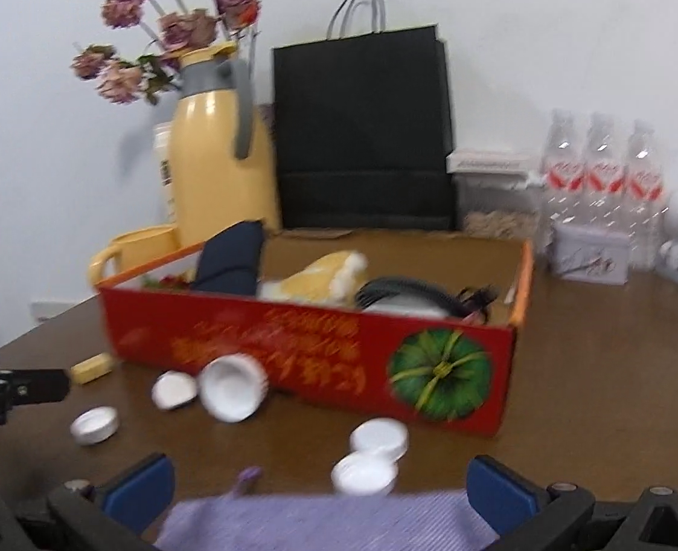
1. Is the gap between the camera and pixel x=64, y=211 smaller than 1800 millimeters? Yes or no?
Yes.
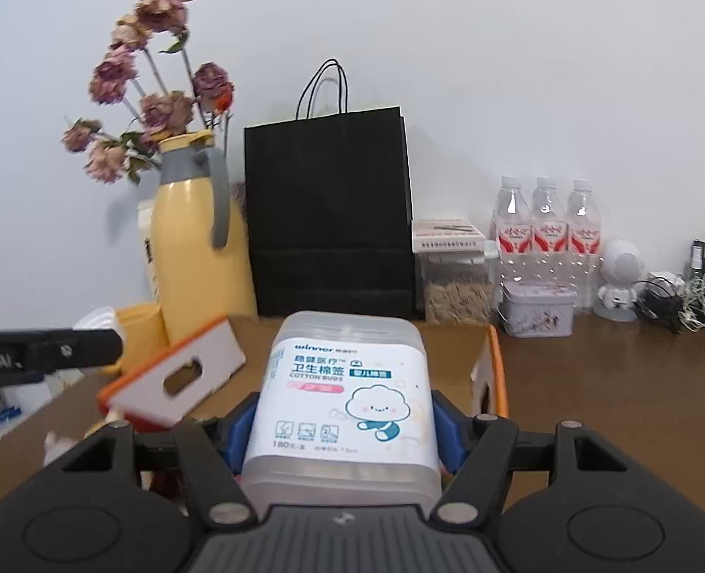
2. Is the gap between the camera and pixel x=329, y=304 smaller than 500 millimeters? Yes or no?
No.
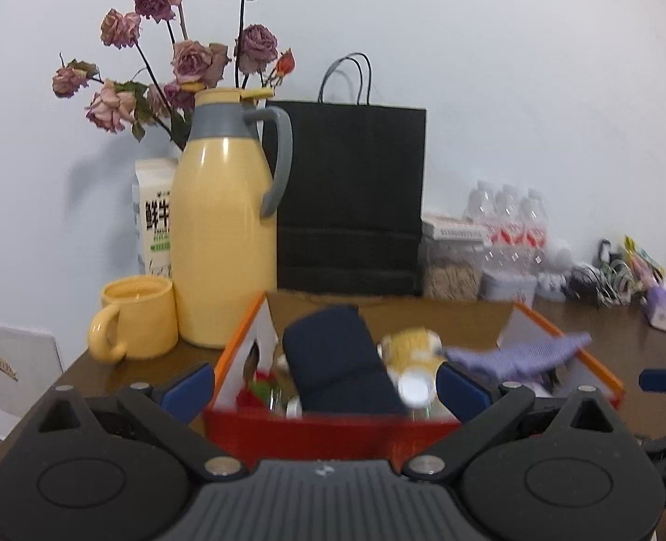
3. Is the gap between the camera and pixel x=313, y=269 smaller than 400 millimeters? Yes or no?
No.
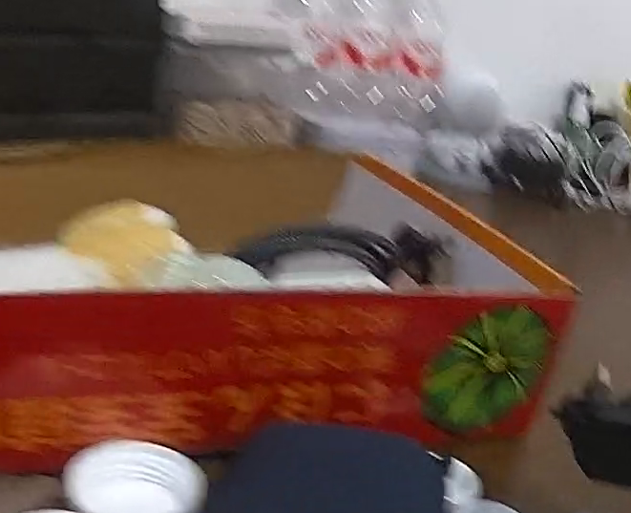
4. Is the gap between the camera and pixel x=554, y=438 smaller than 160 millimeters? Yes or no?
No.
